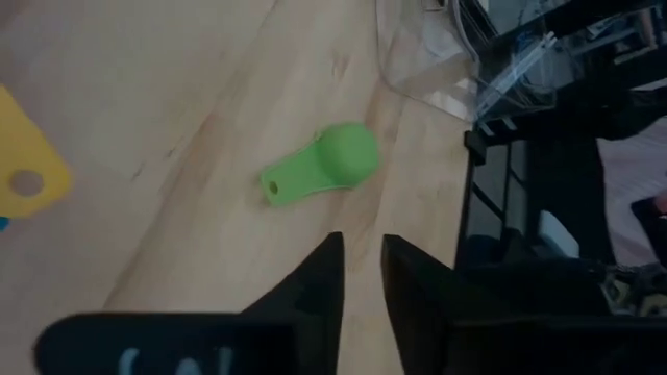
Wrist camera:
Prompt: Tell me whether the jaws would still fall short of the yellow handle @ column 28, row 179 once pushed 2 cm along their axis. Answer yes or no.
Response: Yes

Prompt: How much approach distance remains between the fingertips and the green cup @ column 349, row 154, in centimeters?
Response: Estimated 19.4 cm.

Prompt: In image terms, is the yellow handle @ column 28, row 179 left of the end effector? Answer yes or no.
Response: Yes

